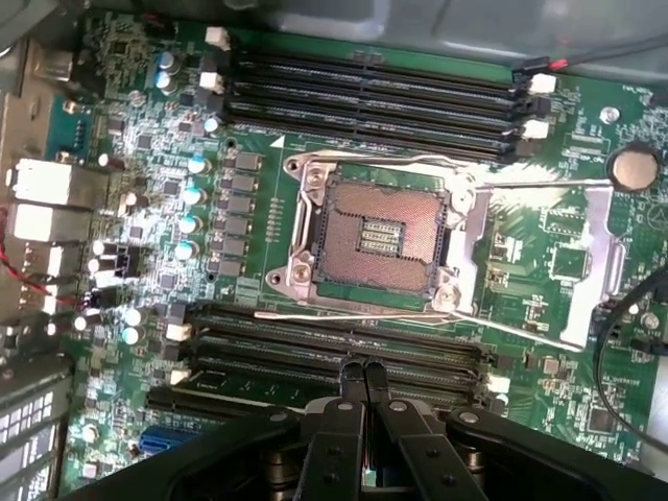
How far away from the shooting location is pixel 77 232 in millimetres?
194

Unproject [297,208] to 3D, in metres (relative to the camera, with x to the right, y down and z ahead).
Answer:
(-0.017, -0.022, 0.195)

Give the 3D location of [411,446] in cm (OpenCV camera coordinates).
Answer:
(1.7, 4.0, 8.6)

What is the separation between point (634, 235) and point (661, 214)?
0.016 metres

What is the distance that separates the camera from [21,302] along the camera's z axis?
0.187 metres

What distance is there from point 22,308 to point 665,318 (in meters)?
0.302

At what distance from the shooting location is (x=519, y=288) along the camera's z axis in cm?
19.6

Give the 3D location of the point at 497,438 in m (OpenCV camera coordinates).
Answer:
(0.037, 0.042, 0.093)

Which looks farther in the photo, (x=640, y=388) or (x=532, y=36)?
(x=640, y=388)

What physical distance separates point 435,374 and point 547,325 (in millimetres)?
59

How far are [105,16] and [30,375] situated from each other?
0.176 metres

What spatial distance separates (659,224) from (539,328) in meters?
0.075

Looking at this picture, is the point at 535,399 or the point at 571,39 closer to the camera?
the point at 571,39

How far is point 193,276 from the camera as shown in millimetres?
202

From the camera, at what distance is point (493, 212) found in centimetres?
19.5

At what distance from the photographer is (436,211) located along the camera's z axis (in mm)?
195

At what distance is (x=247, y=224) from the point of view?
0.195m

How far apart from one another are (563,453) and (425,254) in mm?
119

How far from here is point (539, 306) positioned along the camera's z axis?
19.6 cm

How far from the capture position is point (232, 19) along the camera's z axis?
19.2cm
